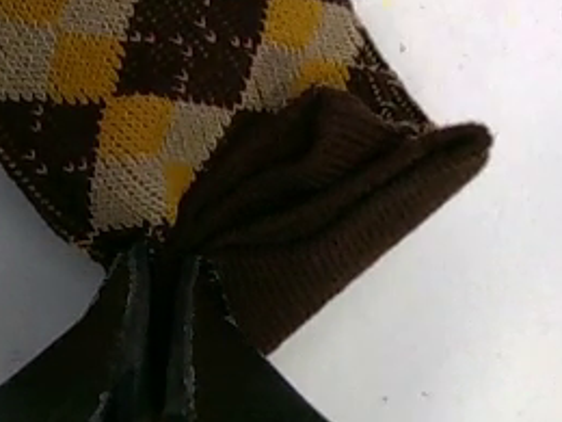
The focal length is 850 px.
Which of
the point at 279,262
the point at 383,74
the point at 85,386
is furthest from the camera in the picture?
the point at 383,74

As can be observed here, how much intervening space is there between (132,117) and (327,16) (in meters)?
0.047

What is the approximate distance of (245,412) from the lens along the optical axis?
8.1 centimetres

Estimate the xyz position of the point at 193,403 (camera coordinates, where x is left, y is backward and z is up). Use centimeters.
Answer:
(0.9, -8.3, -1.9)

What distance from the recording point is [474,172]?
0.174 m

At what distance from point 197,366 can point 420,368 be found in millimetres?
124

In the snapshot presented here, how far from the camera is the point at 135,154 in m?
0.142

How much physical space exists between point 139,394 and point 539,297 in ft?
0.549

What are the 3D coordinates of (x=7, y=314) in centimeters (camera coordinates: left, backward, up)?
(4.7, -14.3, -1.8)

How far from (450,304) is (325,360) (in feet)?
0.133

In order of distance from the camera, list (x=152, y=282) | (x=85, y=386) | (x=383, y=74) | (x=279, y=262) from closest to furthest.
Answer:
(x=85, y=386) → (x=152, y=282) → (x=279, y=262) → (x=383, y=74)

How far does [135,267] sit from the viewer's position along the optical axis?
0.133 m

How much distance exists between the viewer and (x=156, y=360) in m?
0.104

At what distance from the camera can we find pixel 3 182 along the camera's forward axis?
0.140 meters

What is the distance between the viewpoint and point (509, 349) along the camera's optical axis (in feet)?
0.750

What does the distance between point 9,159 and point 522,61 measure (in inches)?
5.46

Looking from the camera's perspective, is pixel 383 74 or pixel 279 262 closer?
pixel 279 262

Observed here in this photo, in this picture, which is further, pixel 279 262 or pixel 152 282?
pixel 279 262

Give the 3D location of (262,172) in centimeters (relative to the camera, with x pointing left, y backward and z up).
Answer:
(0.4, -15.5, 0.7)

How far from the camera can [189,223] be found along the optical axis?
0.486 feet

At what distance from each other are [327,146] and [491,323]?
8.8cm

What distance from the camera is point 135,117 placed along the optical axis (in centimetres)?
14.2
